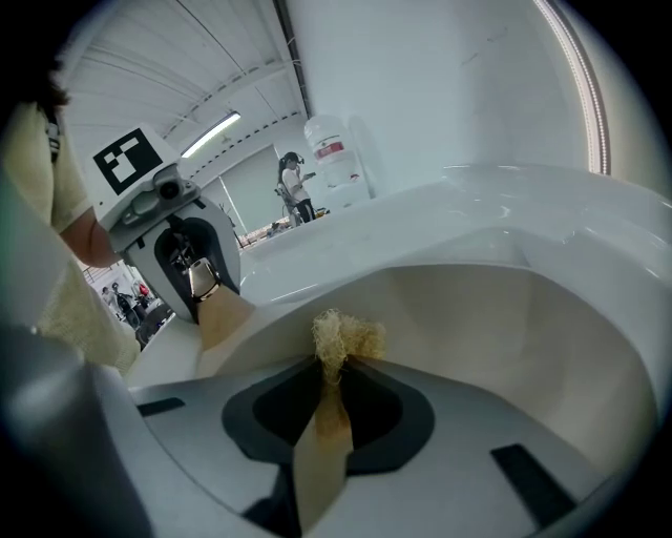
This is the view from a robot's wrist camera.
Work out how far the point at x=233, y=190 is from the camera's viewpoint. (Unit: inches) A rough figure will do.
113 inches.
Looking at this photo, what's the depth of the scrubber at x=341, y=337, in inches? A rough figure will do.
4 inches.
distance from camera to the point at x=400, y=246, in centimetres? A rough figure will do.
14 centimetres.
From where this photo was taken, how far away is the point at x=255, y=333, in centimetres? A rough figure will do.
9 centimetres.
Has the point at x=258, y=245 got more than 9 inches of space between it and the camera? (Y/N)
Y.
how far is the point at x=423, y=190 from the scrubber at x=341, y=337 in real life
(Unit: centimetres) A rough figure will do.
30 centimetres.
